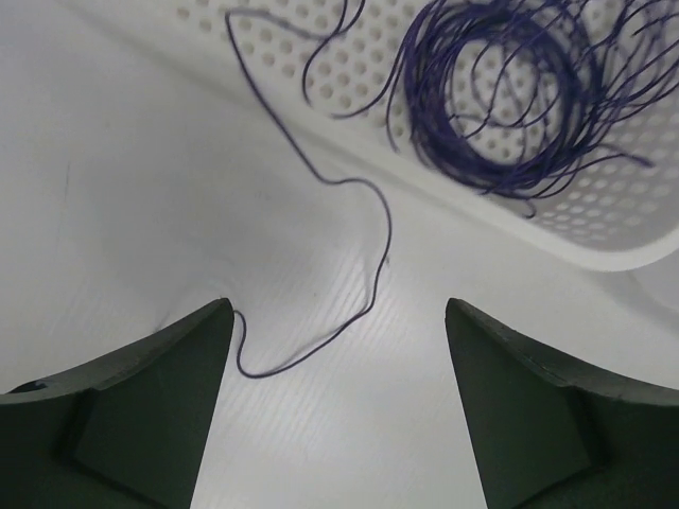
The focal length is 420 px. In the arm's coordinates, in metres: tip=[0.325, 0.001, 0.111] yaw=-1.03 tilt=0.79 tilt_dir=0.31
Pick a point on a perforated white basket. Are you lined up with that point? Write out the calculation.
Perforated white basket: at (593, 238)
Where the gripper would land if lowered straight down: (289, 272)
Error right in the picture ≈ 0.152 m
Error up in the picture ≈ 0.023 m
Picture right, in the arm's axes = (cos(yaw), sin(yaw)) = (cos(-1.03), sin(-1.03)) = (0.515, -0.857)
Picture up, in the arm's axes = (-sin(yaw), cos(yaw)) = (0.857, 0.515)
Move = error right · picture right + error up · picture up = 0.152 · (0.515, -0.857) + 0.023 · (0.857, 0.515) = (0.098, -0.118) m
New position = tip + move = (0.325, 0.001) + (0.098, -0.118) = (0.423, -0.117) m
Distance to move = √(0.098² + (-0.118)²) = 0.153 m
Lined up (within 0.02 m)? 0.153 ≥ 0.02, so no
